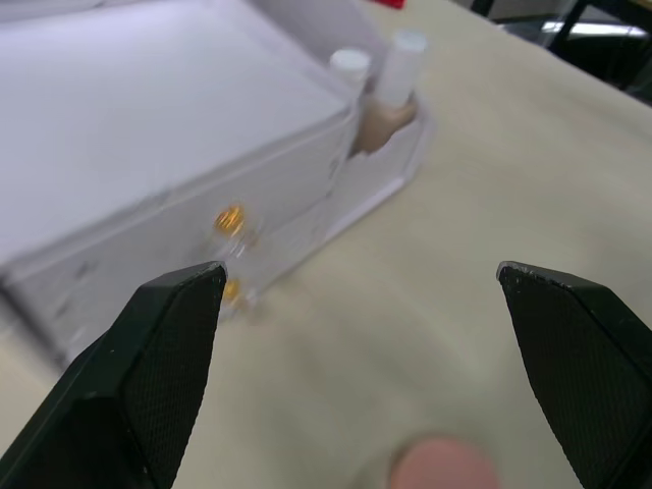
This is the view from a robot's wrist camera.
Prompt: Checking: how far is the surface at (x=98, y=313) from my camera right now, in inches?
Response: 5.8 inches.

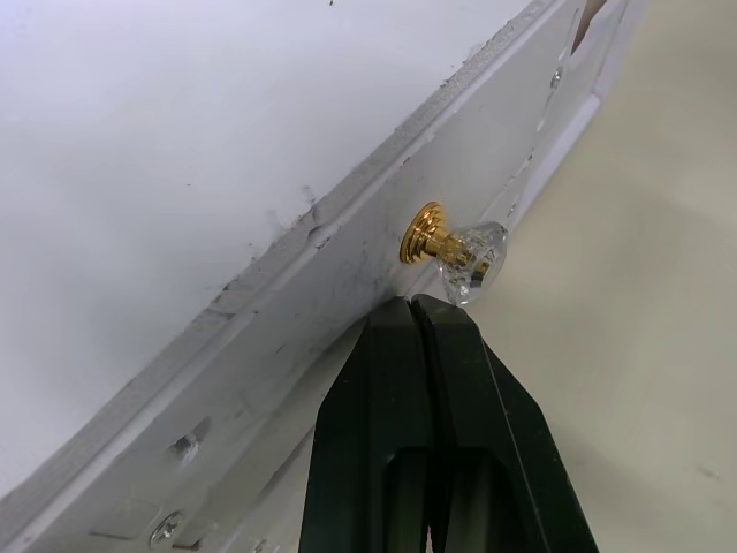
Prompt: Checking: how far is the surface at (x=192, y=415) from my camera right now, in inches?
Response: 2.4 inches.

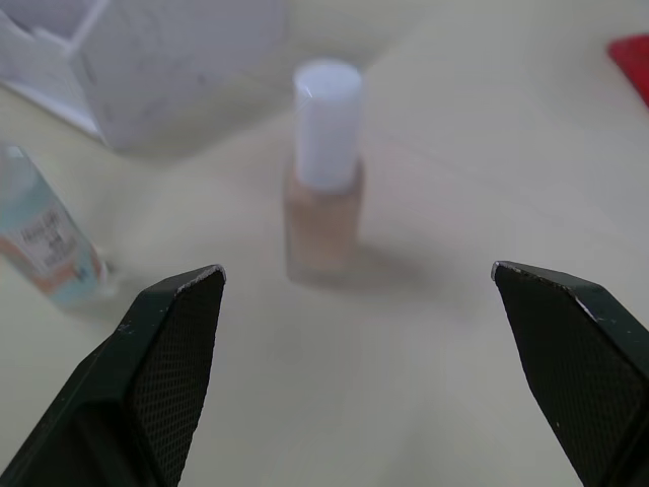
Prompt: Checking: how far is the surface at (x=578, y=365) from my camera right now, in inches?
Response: 2.7 inches.

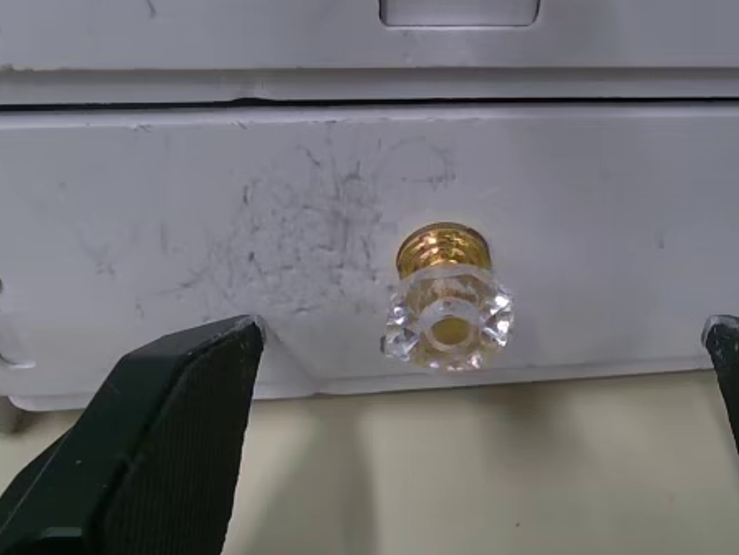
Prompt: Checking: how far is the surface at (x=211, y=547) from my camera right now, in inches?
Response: 3.2 inches.

